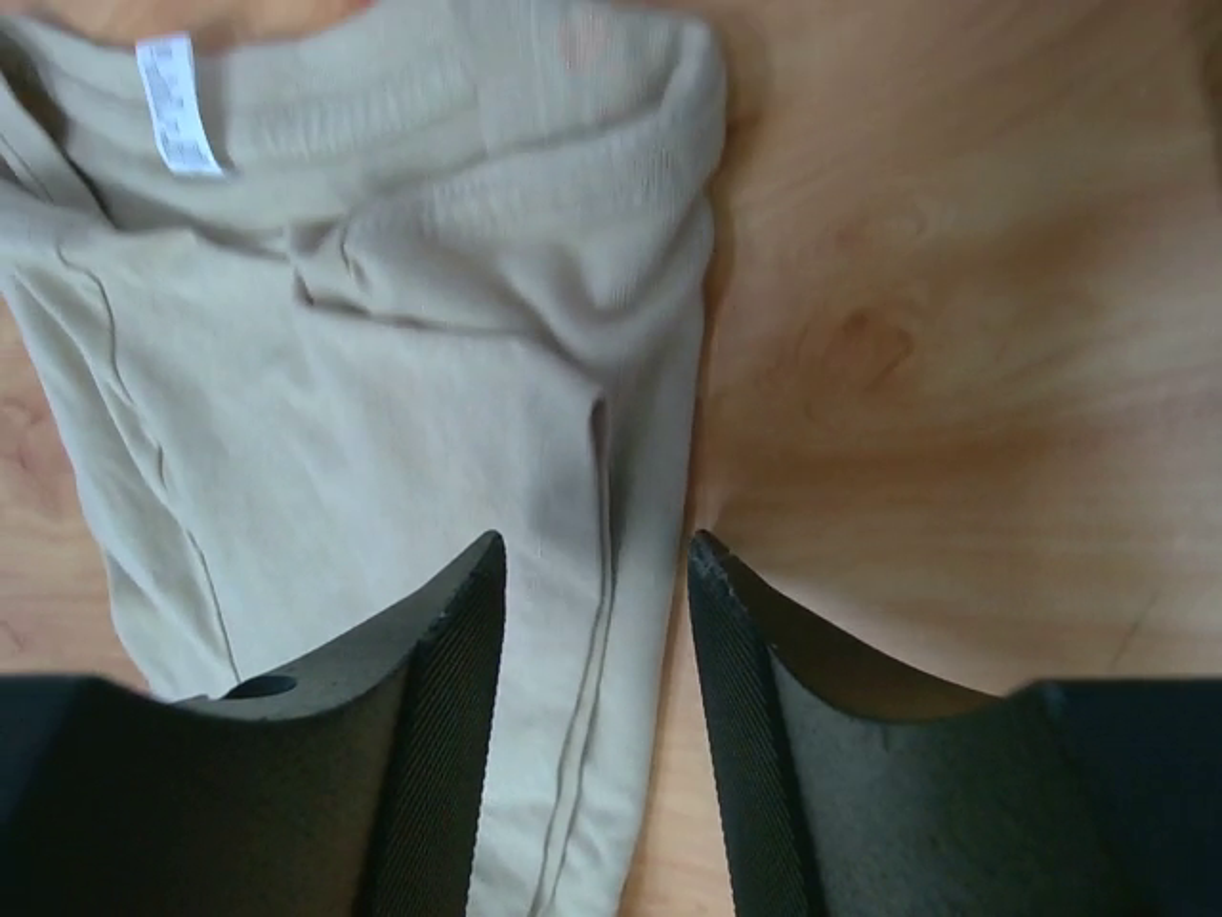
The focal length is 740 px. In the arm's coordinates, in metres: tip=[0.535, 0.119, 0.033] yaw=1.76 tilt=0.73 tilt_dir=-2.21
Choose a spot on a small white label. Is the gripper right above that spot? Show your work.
Small white label: at (163, 58)
Going straight down, the gripper lands at: (610, 546)
Gap right in the image ≈ -0.120 m
Gap up in the image ≈ 0.099 m
Image right, in the arm's axes = (cos(yaw), sin(yaw)) = (cos(1.76), sin(1.76)) = (-0.188, 0.982)
Image up, in the arm's axes = (-sin(yaw), cos(yaw)) = (-0.982, -0.188)
Move = gap right · image right + gap up · image up = -0.120 · (-0.188, 0.982) + 0.099 · (-0.982, -0.188) = (-0.075, -0.136) m
New position = tip + move = (0.535, 0.119) + (-0.075, -0.136) = (0.460, -0.017) m
Length of the move = √((-0.075)² + (-0.136)²) = 0.155 m
Lined up (within 0.02 m)? 0.155 ≥ 0.02, so no
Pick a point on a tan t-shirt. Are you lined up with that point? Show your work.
Tan t-shirt: at (388, 342)
Going straight down, the gripper lands at: (610, 546)
Gap right in the image ≈ -0.053 m
Gap up in the image ≈ 0.039 m
Image right, in the arm's axes = (cos(yaw), sin(yaw)) = (cos(1.76), sin(1.76)) = (-0.188, 0.982)
Image up, in the arm's axes = (-sin(yaw), cos(yaw)) = (-0.982, -0.188)
Move = gap right · image right + gap up · image up = -0.053 · (-0.188, 0.982) + 0.039 · (-0.982, -0.188) = (-0.028, -0.059) m
New position = tip + move = (0.535, 0.119) + (-0.028, -0.059) = (0.507, 0.060) m
Length of the move = √((-0.028)² + (-0.059)²) = 0.065 m
Lined up (within 0.02 m)? 0.065 ≥ 0.02, so no
